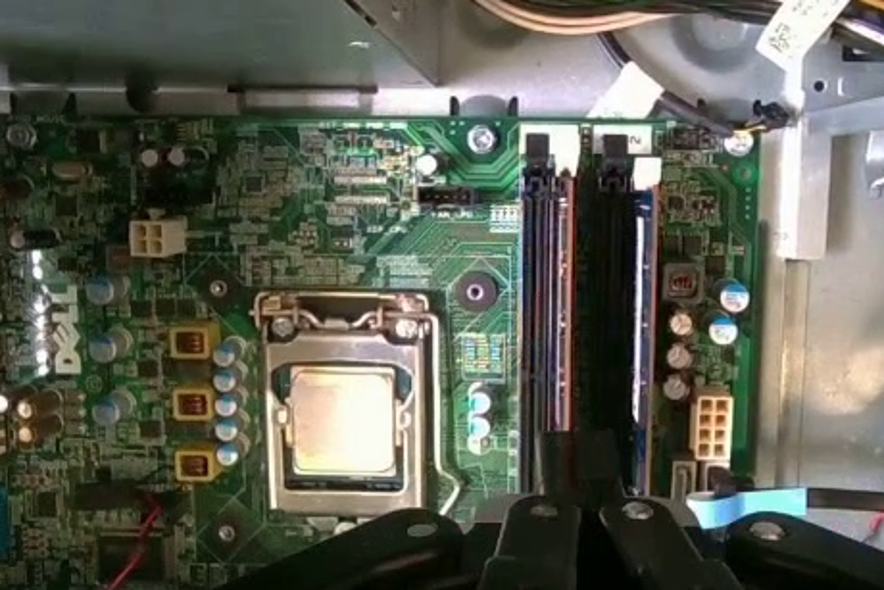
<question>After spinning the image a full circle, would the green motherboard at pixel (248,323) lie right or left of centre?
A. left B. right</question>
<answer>A.</answer>
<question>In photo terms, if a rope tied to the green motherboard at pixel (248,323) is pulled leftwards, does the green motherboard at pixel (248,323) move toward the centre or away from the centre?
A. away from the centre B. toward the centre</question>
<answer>A.</answer>
